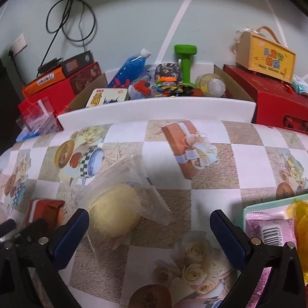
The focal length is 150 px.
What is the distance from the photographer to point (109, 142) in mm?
209

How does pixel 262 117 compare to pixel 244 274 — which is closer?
pixel 244 274

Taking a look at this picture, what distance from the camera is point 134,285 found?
0.311 ft

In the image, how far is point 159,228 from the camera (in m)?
0.13

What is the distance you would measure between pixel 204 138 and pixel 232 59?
1.420 ft

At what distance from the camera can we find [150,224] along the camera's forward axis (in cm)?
13.8

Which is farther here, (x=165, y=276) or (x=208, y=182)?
(x=208, y=182)

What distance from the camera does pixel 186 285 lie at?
90mm

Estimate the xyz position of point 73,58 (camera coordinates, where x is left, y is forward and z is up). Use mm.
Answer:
(246, 333, 310)

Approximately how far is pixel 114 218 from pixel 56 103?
1.408 feet

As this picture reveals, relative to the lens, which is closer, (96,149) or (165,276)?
(165,276)

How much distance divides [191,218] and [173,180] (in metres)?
0.05

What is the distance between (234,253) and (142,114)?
23.8 centimetres

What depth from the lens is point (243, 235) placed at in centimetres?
6.4

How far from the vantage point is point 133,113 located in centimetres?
25.1

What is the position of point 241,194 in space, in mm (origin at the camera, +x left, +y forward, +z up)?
(-103, 145, -45)

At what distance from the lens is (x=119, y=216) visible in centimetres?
11.7
